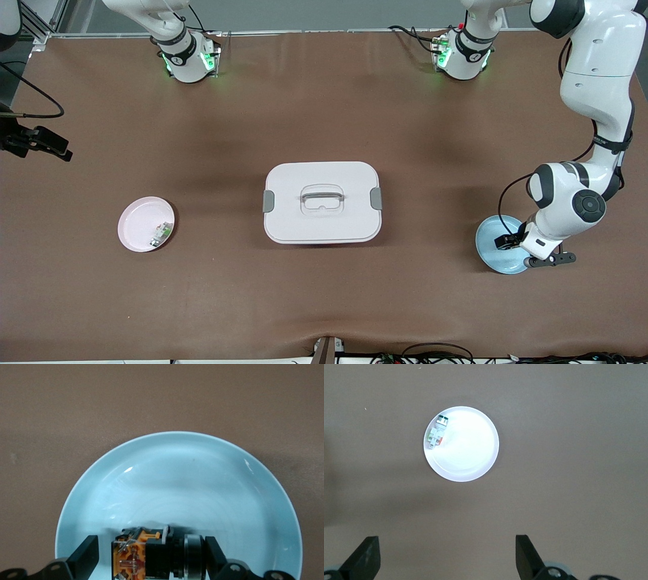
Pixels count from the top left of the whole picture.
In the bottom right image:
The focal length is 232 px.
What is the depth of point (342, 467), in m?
0.582
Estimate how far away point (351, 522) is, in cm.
59.5
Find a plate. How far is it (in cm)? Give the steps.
Location: (470, 455)
Endpoints: (423, 444), (499, 444)
Apparent span = 499 - 423 = 76 px
Actual span: about 18.5 cm
Distance from the camera = focal length * actual span / apparent span = 232 * 18.5 / 76 = 56.5 cm
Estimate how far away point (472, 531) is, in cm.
60.4
